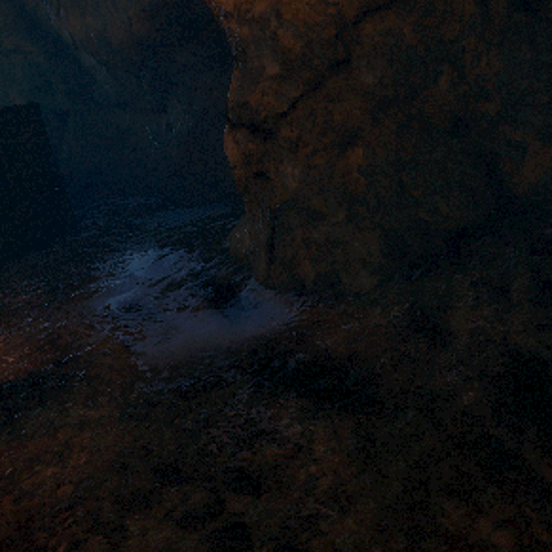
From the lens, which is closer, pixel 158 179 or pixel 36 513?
pixel 36 513

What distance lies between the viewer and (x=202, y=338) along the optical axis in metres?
4.24

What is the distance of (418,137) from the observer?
4.57 metres

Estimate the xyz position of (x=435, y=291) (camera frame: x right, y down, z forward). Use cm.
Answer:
(97, 9, 377)

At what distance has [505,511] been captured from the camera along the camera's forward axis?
2363 mm

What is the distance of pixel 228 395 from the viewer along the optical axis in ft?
11.3

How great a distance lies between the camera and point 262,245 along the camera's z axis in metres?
4.88

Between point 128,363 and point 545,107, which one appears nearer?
point 128,363

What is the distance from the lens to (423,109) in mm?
4727

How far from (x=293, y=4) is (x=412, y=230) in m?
1.82

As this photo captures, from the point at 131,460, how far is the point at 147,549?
64 centimetres

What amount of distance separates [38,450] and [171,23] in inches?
237

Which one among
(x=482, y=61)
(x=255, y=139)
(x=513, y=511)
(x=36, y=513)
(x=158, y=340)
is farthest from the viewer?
(x=482, y=61)

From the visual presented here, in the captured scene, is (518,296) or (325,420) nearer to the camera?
(325,420)

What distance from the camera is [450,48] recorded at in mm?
4757

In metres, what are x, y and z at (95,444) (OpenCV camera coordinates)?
(-0.96, 0.90, 3.21)

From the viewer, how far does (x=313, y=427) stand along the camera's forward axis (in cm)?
303

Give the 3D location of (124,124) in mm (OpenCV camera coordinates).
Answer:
(-2439, -2427, 9569)

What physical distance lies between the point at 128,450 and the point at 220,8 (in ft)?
10.9

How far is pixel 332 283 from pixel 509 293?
126 centimetres

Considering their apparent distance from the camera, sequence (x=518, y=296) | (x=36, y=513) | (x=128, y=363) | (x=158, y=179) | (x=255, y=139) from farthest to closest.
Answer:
(x=158, y=179) → (x=255, y=139) → (x=128, y=363) → (x=518, y=296) → (x=36, y=513)

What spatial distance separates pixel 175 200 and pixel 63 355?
4.53 meters

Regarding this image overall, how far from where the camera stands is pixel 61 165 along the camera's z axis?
32.2ft
